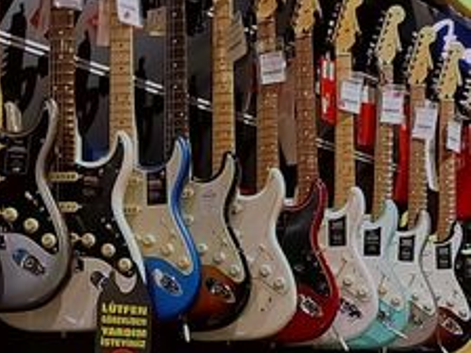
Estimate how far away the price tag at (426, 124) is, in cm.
334.2
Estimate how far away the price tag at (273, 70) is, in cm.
285.2
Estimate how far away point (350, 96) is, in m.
3.092
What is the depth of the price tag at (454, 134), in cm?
350.0
